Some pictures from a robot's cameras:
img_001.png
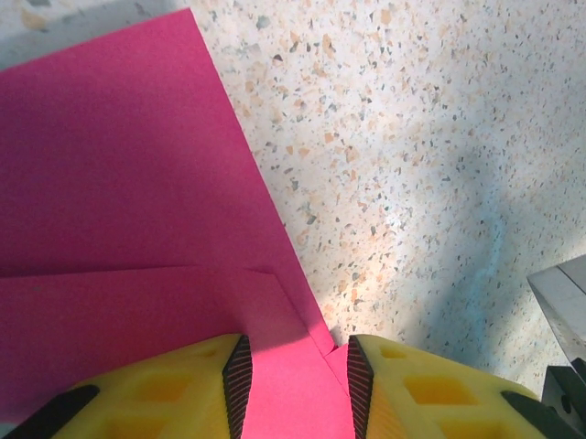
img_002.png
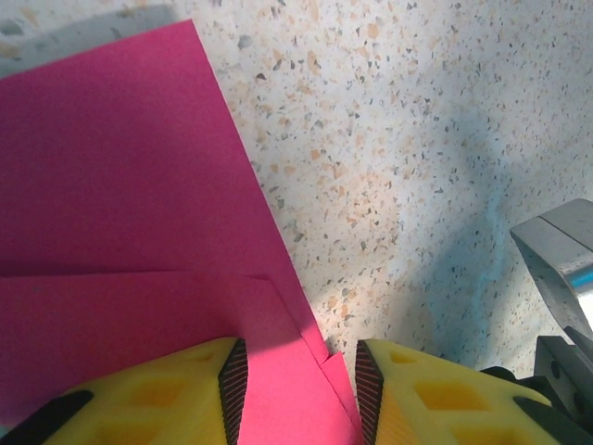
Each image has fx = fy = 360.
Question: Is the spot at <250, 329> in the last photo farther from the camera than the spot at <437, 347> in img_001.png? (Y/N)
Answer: N

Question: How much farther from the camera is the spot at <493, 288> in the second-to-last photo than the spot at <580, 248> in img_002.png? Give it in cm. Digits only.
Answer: 8.6

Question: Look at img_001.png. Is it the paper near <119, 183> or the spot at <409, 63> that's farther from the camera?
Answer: spot at <409, 63>

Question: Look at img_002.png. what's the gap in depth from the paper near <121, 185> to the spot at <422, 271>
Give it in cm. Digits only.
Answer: 6.9

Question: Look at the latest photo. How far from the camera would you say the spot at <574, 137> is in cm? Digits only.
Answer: 20.3

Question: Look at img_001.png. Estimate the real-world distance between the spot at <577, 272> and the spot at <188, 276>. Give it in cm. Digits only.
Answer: 11.3

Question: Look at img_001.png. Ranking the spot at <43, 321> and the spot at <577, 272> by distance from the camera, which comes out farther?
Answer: spot at <577, 272>

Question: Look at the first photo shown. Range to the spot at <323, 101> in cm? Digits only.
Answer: 9.5

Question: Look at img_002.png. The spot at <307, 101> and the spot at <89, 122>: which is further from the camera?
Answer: spot at <307, 101>

